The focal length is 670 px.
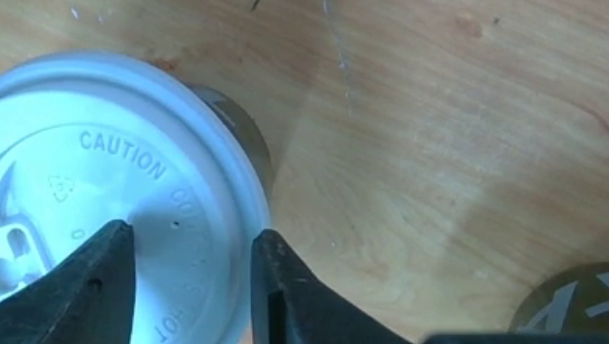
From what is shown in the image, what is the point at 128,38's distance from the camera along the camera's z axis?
0.242 m

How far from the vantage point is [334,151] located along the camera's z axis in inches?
9.50

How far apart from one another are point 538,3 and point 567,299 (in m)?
0.093

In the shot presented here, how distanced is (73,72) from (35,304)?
2.62 inches

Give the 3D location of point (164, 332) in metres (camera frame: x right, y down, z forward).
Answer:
(-0.031, 0.035, 0.145)

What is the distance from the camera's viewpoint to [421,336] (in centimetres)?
25.2

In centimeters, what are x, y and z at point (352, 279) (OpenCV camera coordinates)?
(1.7, 3.9, 25.0)

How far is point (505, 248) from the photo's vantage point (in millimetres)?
241

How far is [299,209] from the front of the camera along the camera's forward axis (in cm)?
24.7

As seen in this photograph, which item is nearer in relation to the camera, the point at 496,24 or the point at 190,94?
the point at 190,94

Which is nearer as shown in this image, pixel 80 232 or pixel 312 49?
pixel 80 232

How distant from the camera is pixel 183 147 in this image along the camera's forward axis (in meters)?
0.140

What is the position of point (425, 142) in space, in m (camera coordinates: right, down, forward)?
(0.041, -0.010, 0.237)

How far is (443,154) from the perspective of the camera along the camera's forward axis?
0.237 meters

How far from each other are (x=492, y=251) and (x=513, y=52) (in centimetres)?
6.8

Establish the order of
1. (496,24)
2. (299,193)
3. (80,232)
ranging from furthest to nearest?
(299,193) → (496,24) → (80,232)

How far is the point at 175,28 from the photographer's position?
239mm

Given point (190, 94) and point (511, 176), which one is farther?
point (511, 176)

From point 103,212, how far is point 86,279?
0.138 ft

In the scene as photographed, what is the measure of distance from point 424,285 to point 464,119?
61 mm

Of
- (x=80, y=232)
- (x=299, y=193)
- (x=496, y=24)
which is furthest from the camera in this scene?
(x=299, y=193)

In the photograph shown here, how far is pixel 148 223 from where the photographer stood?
14.2 centimetres

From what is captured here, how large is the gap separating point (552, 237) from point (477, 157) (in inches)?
1.45
